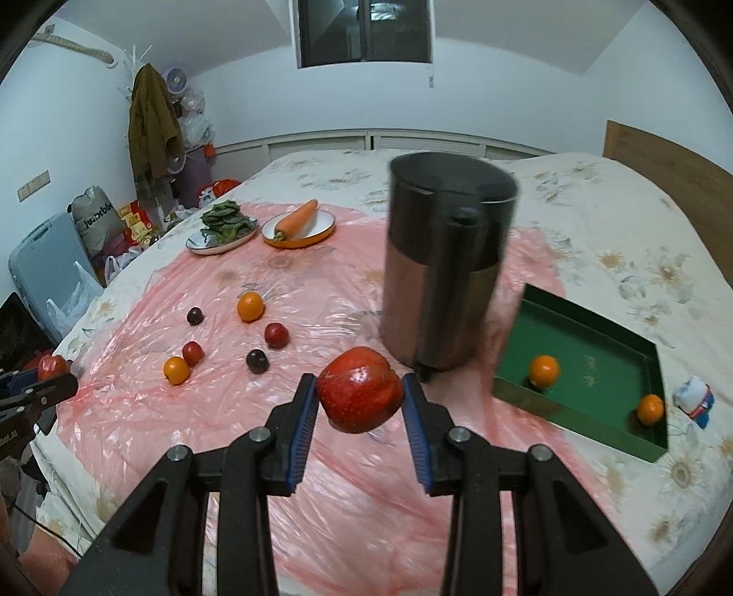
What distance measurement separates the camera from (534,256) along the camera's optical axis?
1.664 feet

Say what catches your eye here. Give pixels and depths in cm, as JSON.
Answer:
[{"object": "kettle", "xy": [444, 266], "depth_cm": 18.0}, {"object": "green tray", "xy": [591, 362], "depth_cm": 30.8}]

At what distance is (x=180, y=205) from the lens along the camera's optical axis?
5.388ft

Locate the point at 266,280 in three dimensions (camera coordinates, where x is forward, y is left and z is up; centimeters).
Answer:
(47.0, 16.1, 4.5)

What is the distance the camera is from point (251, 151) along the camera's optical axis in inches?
73.77

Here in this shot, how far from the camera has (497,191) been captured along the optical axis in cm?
20.0

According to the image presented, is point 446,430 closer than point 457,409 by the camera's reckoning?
Yes

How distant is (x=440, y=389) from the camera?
311mm

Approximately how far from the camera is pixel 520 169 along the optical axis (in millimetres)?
971

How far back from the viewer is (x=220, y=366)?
333 mm

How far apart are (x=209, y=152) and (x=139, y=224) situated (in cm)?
84.6

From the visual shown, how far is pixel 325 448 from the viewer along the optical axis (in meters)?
0.24

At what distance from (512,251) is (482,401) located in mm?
349

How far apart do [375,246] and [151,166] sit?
1.75m

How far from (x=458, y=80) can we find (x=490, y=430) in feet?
6.62

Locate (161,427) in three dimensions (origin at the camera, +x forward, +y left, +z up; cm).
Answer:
(24.9, 23.3, -14.2)

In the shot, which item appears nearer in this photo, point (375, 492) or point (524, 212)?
point (375, 492)
